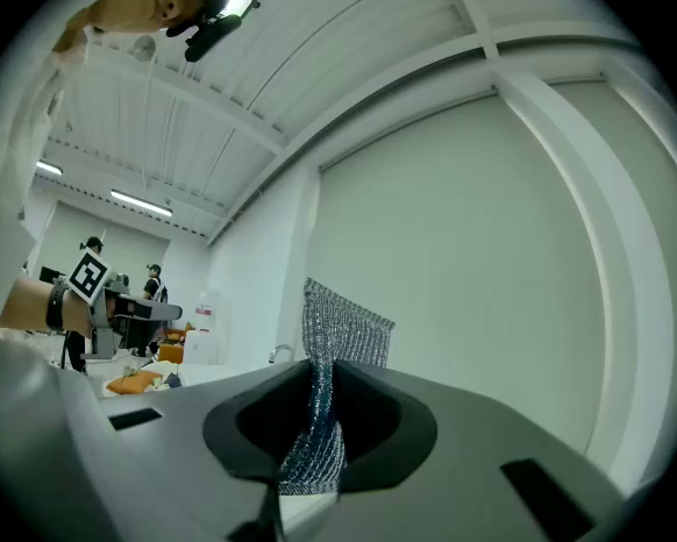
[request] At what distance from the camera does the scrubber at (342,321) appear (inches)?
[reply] Roughly 4.6 inches from the viewpoint.
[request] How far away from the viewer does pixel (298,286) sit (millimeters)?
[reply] 1208 millimeters.
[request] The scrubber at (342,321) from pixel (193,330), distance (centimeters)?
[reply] Best guess: 215.7 centimeters.
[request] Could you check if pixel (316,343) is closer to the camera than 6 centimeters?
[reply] no
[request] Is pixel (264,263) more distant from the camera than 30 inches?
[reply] yes
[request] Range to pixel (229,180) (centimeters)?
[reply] The depth is 207.4 centimeters.
